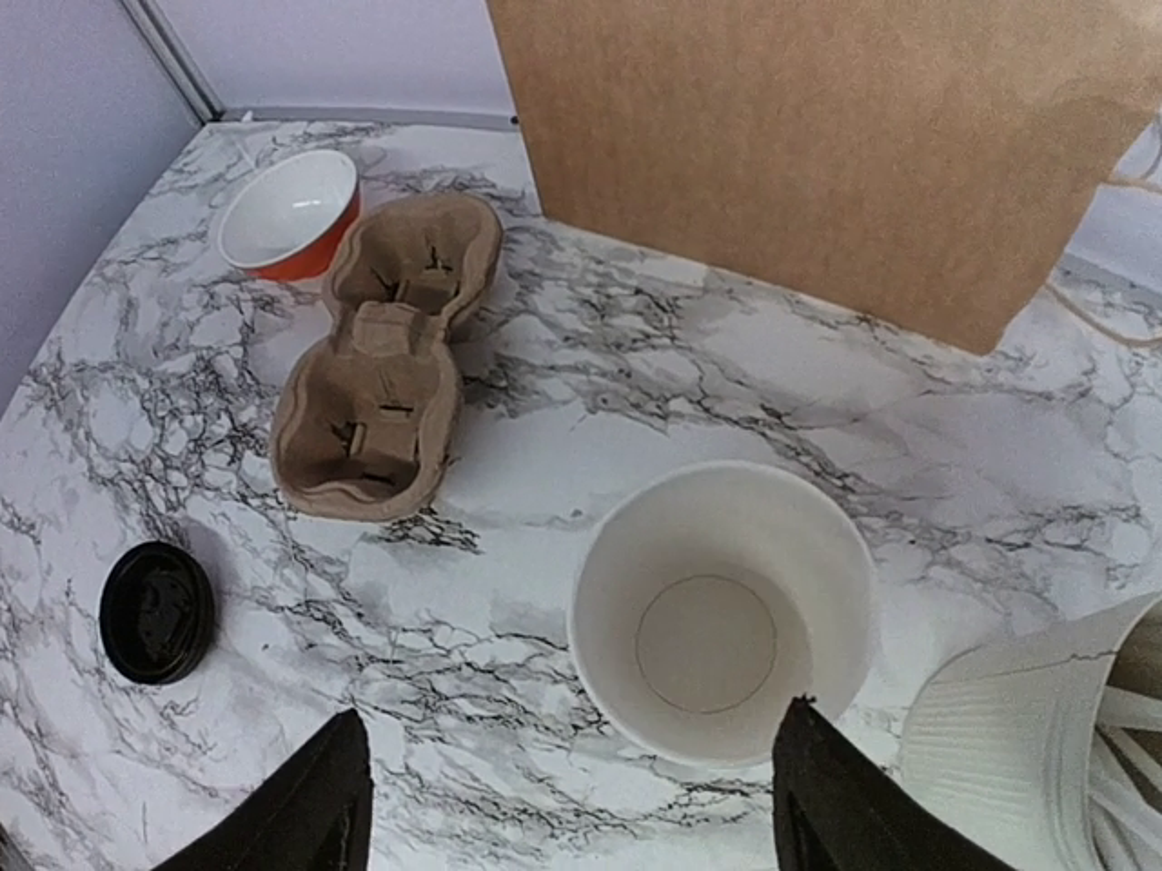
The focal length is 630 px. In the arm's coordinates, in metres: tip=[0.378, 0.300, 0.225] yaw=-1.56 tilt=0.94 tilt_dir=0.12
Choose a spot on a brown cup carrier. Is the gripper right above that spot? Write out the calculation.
Brown cup carrier: at (369, 407)
Going straight down, the gripper lands at: (635, 735)
Gap right in the image ≈ -0.147 m
Gap up in the image ≈ 0.184 m
Image right, in the arm's axes = (cos(yaw), sin(yaw)) = (cos(-1.56), sin(-1.56)) = (0.011, -1.000)
Image up, in the arm's axes = (-sin(yaw), cos(yaw)) = (1.000, 0.011)
Move = gap right × image right + gap up × image up = -0.147 × (0.011, -1.000) + 0.184 × (1.000, 0.011) = (0.182, 0.149) m
Target = tip + move = (0.378, 0.300) + (0.182, 0.149) = (0.560, 0.449) m
Length of the move = √(0.182² + 0.149²) = 0.235 m
Lined up (within 0.02 m)? 0.235 ≥ 0.02, so no
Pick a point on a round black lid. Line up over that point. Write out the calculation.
Round black lid: at (158, 597)
Going straight down, the gripper lands at: (635, 735)
Gap right in the image ≈ -0.299 m
Gap up in the image ≈ 0.065 m
Image right, in the arm's axes = (cos(yaw), sin(yaw)) = (cos(-1.56), sin(-1.56)) = (0.011, -1.000)
Image up, in the arm's axes = (-sin(yaw), cos(yaw)) = (1.000, 0.011)
Move = gap right × image right + gap up × image up = -0.299 × (0.011, -1.000) + 0.065 × (1.000, 0.011) = (0.062, 0.300) m
Target = tip + move = (0.378, 0.300) + (0.062, 0.300) = (0.440, 0.600) m
Length of the move = √(0.062² + 0.300²) = 0.306 m
Lined up already (within 0.02 m)? 0.306 ≥ 0.02, so no
